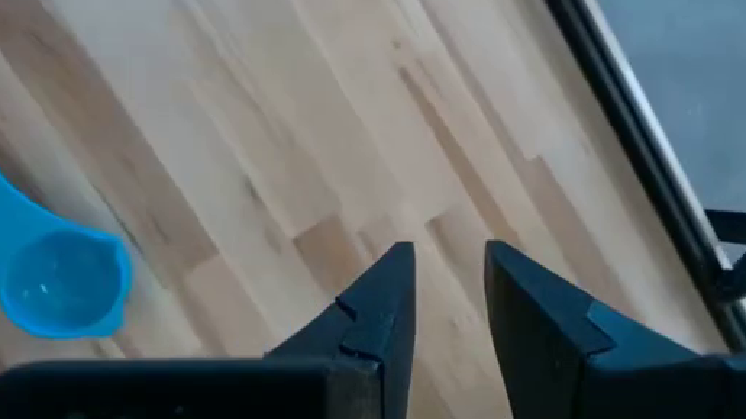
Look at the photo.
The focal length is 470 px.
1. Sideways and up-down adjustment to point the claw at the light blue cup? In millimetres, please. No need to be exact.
left by 230, down by 95
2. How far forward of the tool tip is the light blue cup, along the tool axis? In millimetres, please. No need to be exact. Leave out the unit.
156
